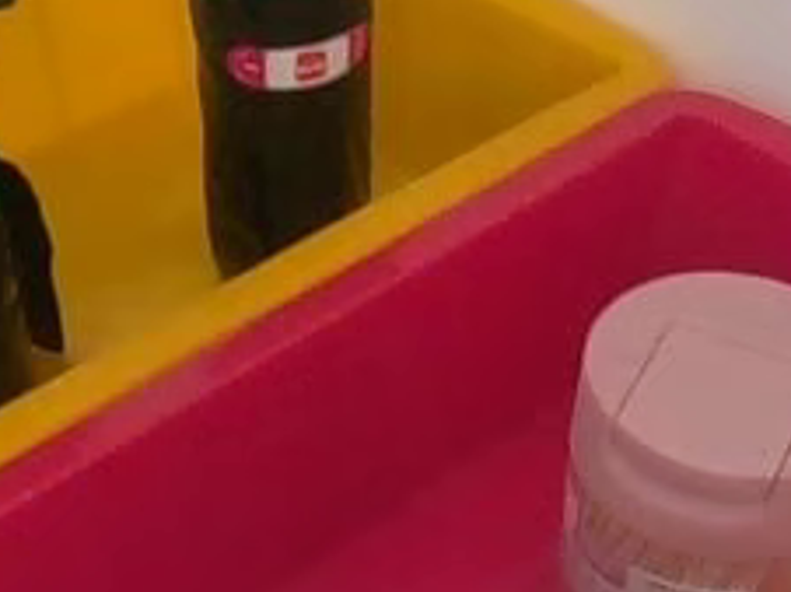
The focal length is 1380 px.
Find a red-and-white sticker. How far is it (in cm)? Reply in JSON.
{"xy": [320, 61], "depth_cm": 30.8}
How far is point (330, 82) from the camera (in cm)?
31.2
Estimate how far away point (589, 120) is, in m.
0.301
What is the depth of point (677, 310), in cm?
23.5
